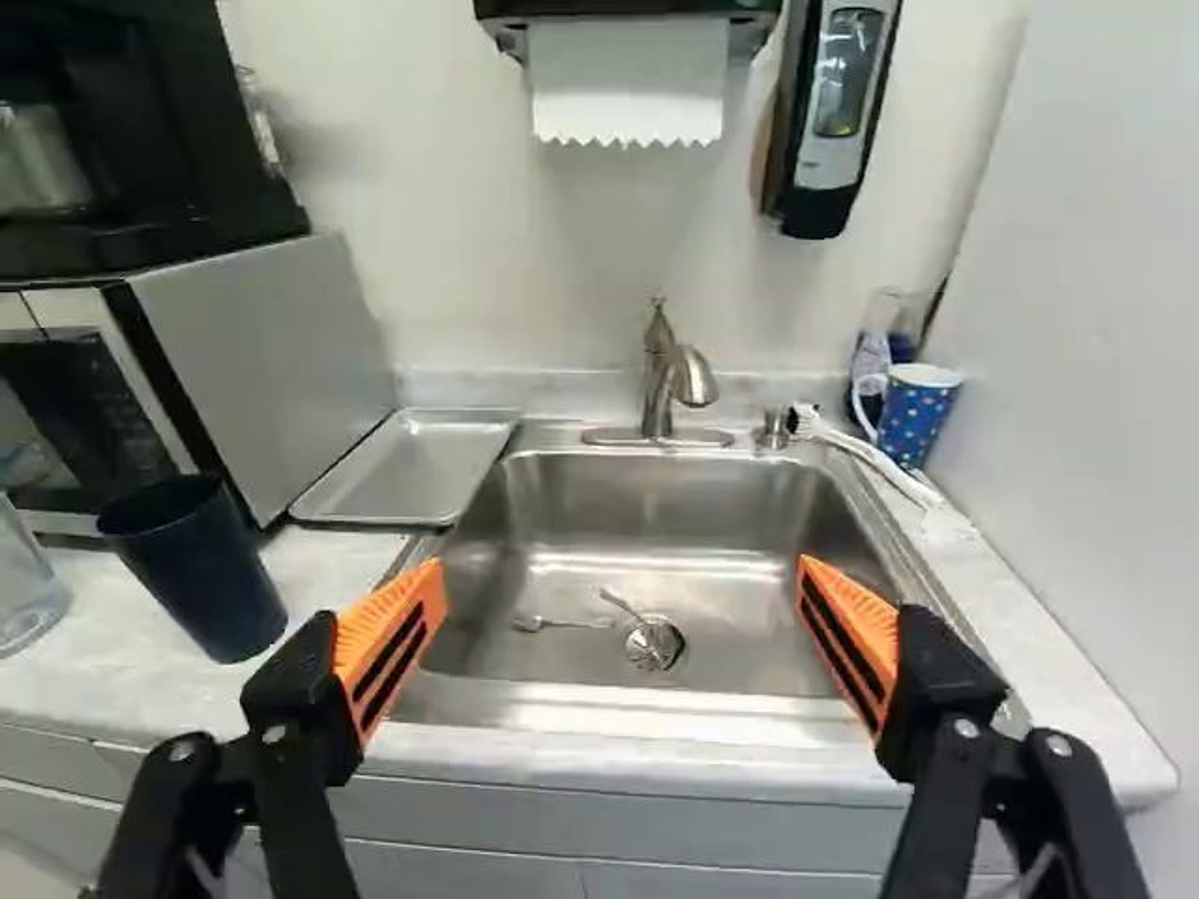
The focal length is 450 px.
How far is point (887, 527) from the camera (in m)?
0.565
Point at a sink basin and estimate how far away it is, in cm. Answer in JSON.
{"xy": [697, 538], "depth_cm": 78.9}
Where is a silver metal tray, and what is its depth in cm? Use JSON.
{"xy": [418, 469], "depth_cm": 69.5}
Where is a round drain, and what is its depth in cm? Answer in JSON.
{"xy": [656, 645], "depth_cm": 68.1}
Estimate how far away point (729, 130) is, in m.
0.624
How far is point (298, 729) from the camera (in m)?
0.104
